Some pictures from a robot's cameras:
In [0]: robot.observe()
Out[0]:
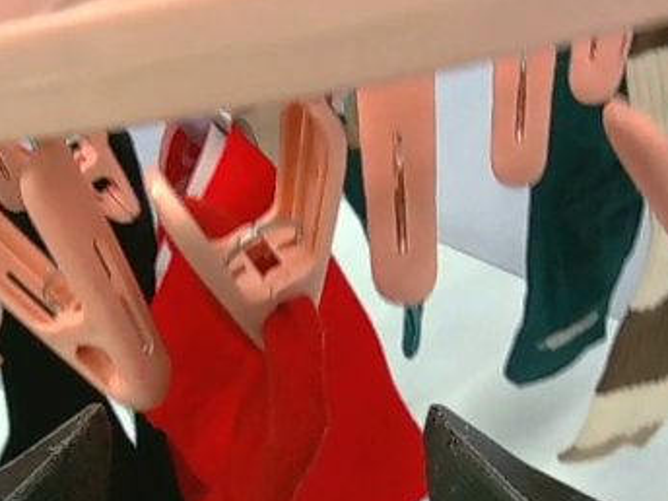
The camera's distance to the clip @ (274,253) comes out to 151mm.
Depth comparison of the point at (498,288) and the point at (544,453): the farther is the point at (498,288).
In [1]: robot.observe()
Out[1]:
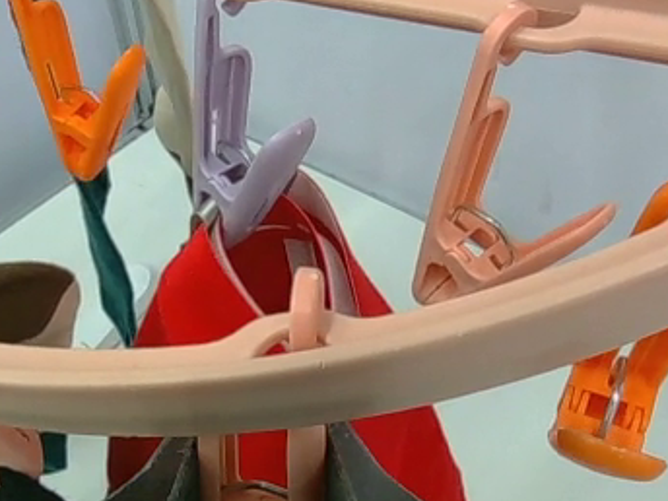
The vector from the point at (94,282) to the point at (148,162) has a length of 181mm.
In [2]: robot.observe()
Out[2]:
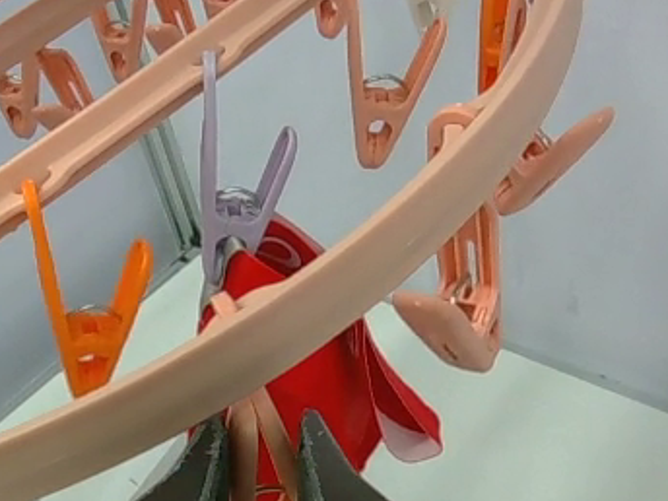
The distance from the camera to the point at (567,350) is 695mm.
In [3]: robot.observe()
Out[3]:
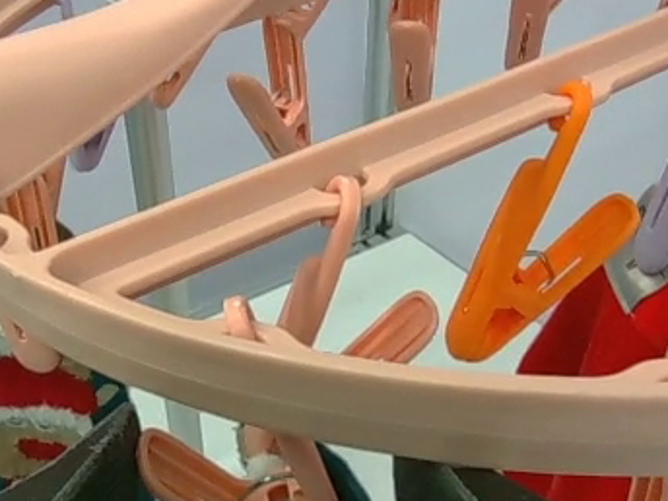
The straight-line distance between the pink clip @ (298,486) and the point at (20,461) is 148mm.
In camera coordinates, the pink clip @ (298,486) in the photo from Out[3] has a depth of 135mm.
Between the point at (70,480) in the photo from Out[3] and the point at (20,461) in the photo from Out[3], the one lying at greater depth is the point at (20,461) in the photo from Out[3].
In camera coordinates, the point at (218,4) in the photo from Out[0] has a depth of 95mm.
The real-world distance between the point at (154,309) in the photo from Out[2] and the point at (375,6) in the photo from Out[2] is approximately 404mm.
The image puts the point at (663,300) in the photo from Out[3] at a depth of 212mm.
